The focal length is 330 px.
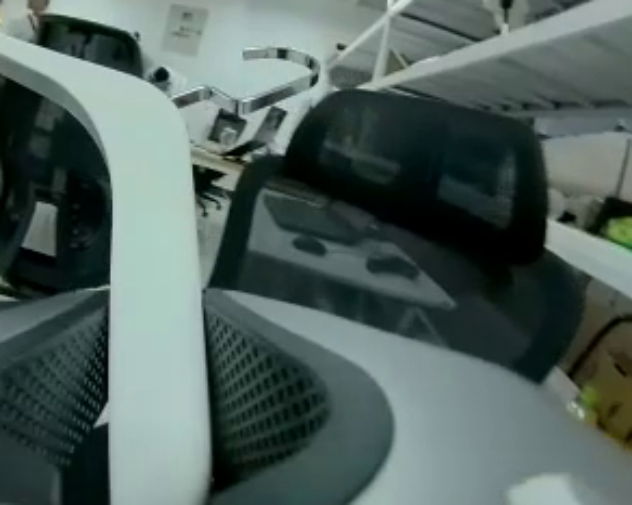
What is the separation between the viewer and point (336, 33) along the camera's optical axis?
299.1cm

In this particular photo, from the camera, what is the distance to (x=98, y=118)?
0.093 m

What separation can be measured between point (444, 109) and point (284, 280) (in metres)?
0.315

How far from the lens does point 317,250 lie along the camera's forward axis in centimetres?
49.6

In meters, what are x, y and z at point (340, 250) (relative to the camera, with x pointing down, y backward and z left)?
(-0.003, -0.488, -0.034)

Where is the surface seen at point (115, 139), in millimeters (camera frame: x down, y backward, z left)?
(-37, -95, 68)

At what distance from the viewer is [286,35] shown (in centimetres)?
287.6

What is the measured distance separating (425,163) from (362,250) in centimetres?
13.7

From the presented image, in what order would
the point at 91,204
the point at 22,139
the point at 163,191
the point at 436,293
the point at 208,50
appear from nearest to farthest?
the point at 163,191, the point at 436,293, the point at 22,139, the point at 91,204, the point at 208,50

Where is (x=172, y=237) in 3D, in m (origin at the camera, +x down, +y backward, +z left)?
(-0.003, -0.101, 0.045)

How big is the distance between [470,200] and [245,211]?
0.320 metres

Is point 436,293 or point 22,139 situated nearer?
point 436,293

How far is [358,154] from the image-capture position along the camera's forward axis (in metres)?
0.459

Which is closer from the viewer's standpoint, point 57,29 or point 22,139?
point 57,29

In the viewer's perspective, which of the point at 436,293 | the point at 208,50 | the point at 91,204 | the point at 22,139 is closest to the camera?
the point at 436,293

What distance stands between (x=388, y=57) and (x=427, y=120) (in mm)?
1548

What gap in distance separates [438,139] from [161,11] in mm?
3486

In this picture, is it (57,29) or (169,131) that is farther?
(57,29)

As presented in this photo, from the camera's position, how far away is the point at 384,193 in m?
0.463

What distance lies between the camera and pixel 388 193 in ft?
1.508

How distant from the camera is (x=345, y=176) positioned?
1.559ft

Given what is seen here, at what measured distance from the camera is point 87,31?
469 mm

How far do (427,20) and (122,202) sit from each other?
2012 mm
